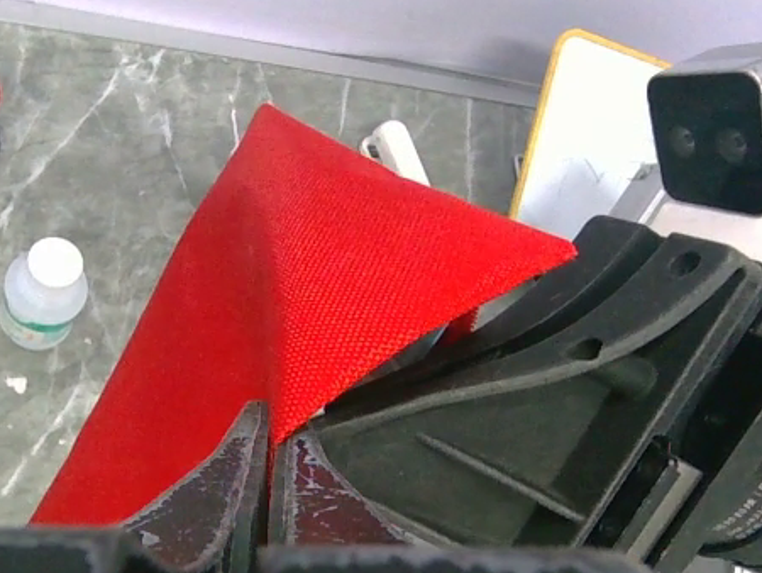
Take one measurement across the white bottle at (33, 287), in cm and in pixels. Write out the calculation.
Physical size ≈ 4.4 cm
Edges: (7, 274), (79, 311)
Size in the image = √((79 - 7)² + (311 - 274)²) = 81 px
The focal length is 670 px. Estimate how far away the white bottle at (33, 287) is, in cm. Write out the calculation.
Depth = focal length · physical size / size in the image = 670 · 4.4 / 81 = 36.4 cm
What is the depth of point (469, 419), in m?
0.169
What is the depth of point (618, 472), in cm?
16.4
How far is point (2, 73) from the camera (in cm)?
47.2
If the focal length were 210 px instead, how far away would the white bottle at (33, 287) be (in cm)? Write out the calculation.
Depth = focal length · physical size / size in the image = 210 · 4.4 / 81 = 11.4 cm
